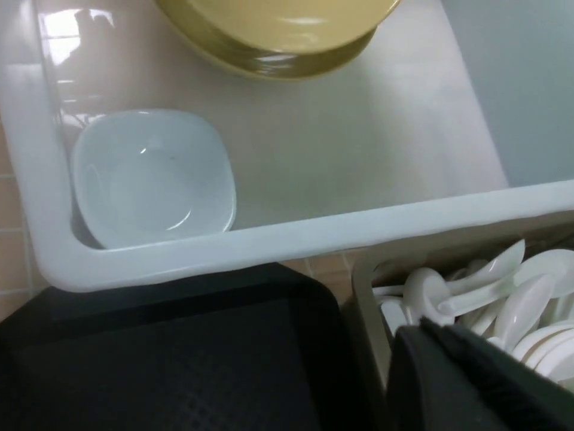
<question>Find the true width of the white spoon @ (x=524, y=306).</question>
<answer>About 3.1 centimeters, judging by the image.</answer>
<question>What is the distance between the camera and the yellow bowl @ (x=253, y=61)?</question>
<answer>43.7 centimeters from the camera.</answer>
